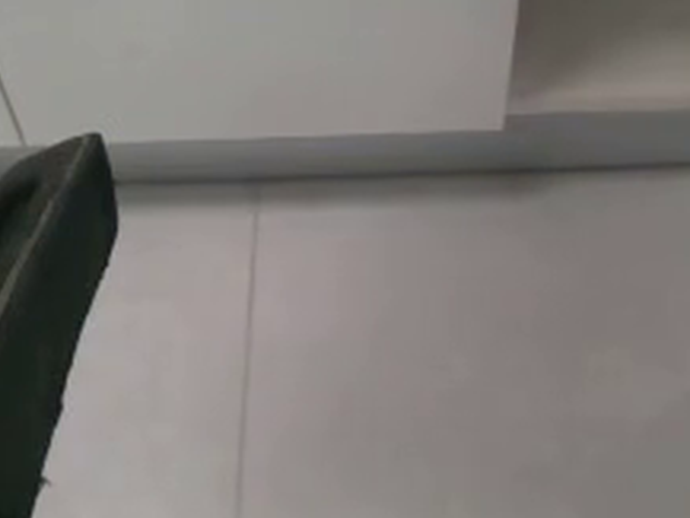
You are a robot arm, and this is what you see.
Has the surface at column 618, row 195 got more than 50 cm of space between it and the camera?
Yes.
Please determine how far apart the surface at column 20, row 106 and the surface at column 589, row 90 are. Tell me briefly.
My estimate is 45.5 cm.
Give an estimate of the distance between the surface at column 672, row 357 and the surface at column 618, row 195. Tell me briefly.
That's roughly 16.8 cm.
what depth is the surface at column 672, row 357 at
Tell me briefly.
That's 85.2 cm.
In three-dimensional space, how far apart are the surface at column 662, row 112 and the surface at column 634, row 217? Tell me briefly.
My estimate is 10.3 cm.
